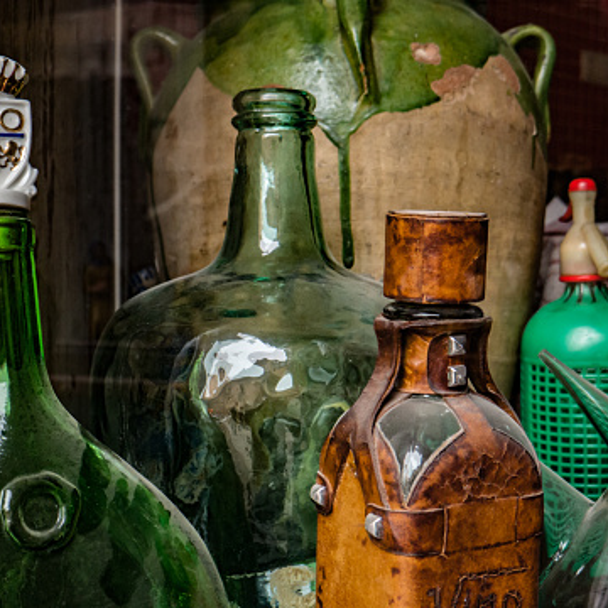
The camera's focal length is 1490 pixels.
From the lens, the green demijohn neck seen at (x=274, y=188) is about 0.927 meters away.
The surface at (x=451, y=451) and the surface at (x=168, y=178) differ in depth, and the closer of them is the surface at (x=451, y=451).
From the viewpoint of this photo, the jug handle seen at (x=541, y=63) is 1.171 meters away.
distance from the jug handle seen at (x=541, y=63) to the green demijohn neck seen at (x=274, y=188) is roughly 0.334 meters
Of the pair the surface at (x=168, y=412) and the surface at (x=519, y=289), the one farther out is the surface at (x=519, y=289).
